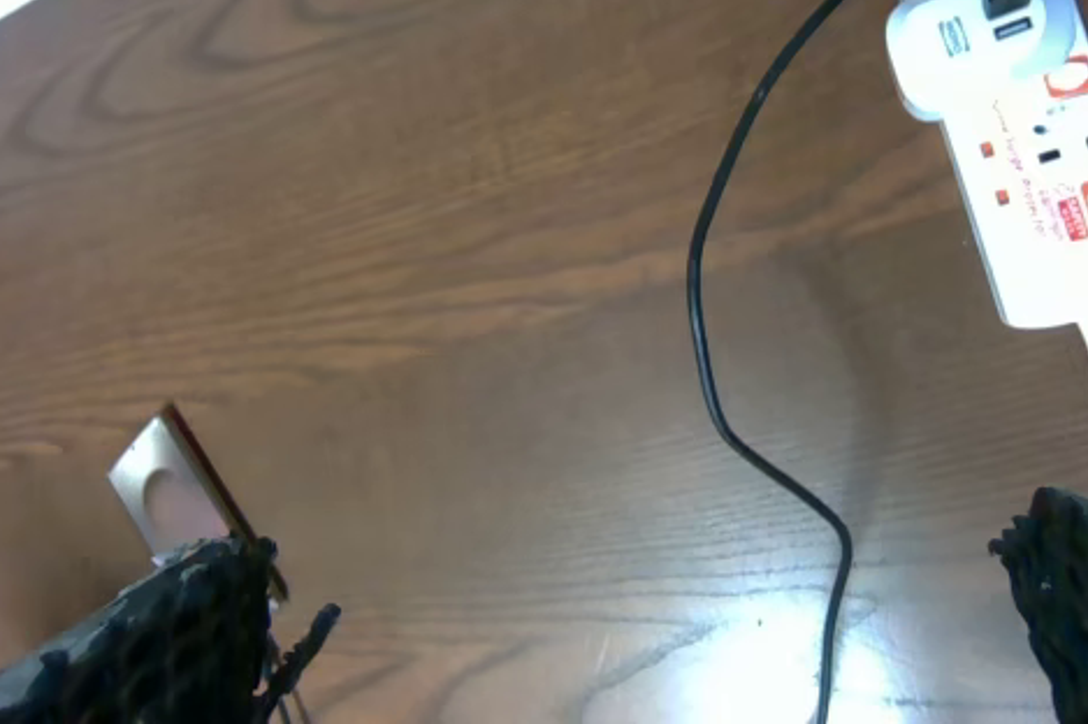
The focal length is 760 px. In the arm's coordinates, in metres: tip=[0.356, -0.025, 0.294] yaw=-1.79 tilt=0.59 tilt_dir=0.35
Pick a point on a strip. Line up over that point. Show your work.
Strip: pixel (1031, 145)
Spot straight below the gripper: (819, 405)
Error right in the picture ≈ 0.094 m
Error up in the picture ≈ 0.119 m
Picture right, in the arm's axes = (cos(yaw), sin(yaw)) = (cos(-1.79), sin(-1.79)) = (-0.217, -0.976)
Picture up, in the arm's axes = (-sin(yaw), cos(yaw)) = (0.976, -0.217)
Move = error right · picture right + error up · picture up = 0.094 · (-0.217, -0.976) + 0.119 · (0.976, -0.217) = (0.096, -0.118) m
New position = tip + move = (0.356, -0.025) + (0.096, -0.118) = (0.452, -0.143) m
Length of the move = √(0.096² + (-0.118)²) = 0.152 m
Lined up before the move (within 0.02 m)? 0.152 ≥ 0.02, so no
